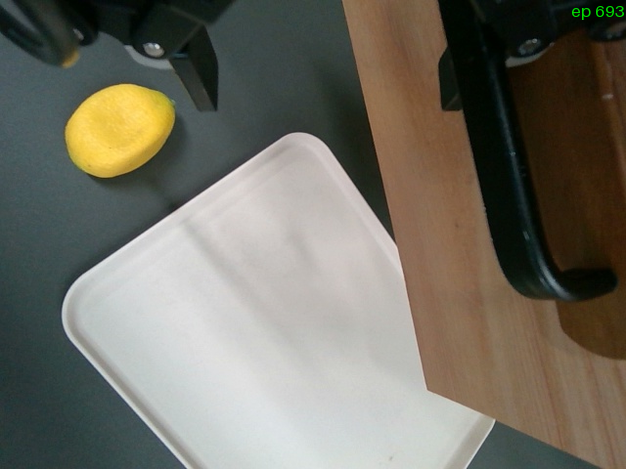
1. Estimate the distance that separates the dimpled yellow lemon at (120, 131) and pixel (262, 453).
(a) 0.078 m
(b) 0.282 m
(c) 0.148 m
b
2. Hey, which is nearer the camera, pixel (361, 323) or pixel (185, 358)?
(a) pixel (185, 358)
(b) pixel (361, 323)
a
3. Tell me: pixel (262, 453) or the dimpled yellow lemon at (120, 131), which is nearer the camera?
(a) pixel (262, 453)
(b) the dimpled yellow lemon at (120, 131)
b
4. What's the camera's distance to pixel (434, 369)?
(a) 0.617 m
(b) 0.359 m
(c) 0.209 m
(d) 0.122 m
c
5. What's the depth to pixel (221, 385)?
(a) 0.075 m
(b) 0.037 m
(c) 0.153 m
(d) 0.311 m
d
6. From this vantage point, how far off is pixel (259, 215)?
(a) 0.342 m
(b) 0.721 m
a
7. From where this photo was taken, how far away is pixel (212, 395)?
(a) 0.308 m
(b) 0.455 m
a
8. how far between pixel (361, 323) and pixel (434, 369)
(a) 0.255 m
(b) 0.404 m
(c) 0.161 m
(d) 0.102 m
c
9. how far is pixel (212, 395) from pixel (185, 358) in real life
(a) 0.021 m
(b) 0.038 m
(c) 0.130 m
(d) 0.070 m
b
